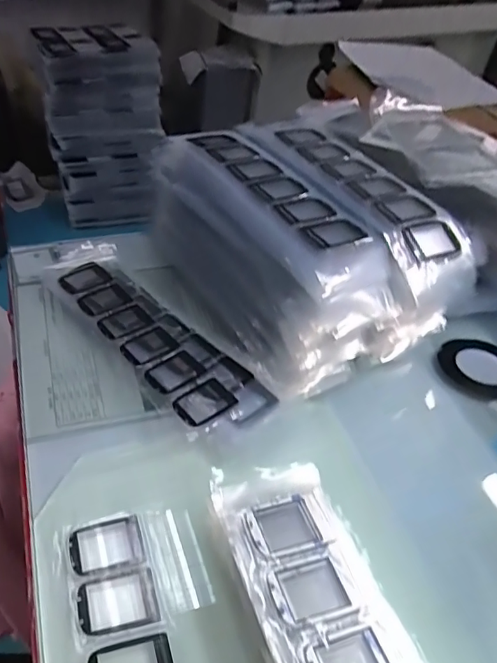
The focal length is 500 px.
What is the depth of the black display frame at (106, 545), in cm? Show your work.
Edges: (69, 555), (140, 537)
True size ≈ 5.2 cm
Size in pixels = √((140 − 69)² + (555 − 537)²) = 73 px
Depth = focal length × true size / size in pixels = 500 × 5.2 / 73 = 35.6 cm
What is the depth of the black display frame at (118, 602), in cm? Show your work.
Edges: (77, 612), (155, 594)
True size ≈ 5.2 cm
Size in pixels = √((155 − 77)² + (612 − 594)²) = 80 px
Depth = focal length × true size / size in pixels = 500 × 5.2 / 80 = 32.5 cm
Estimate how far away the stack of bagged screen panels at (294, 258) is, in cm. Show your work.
Edges: (218, 130), (392, 359)
True size ≈ 29.9 cm
Size in pixels = √((392 − 218)² + (359 − 130)²) = 288 px
Depth = focal length × true size / size in pixels = 500 × 29.9 / 288 = 51.9 cm
